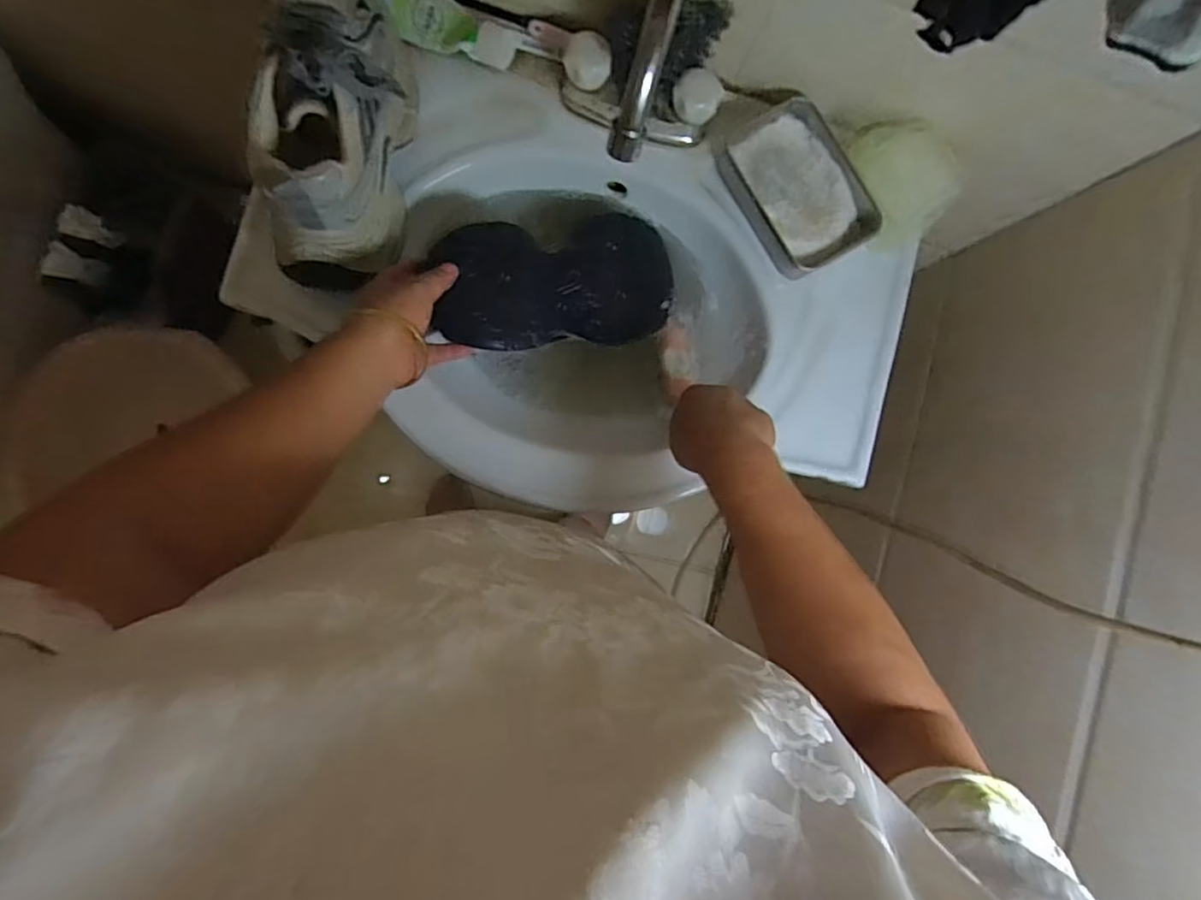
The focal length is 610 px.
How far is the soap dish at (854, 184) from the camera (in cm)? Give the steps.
Opposite edges: (754, 117), (839, 258)
Physical span ≈ 15.4 cm
Span in the image = √((839 − 754)² + (258 − 117)²) = 165 px
Depth = focal length × physical span / span in the image = 610 × 15.4 / 165 = 56.9 cm
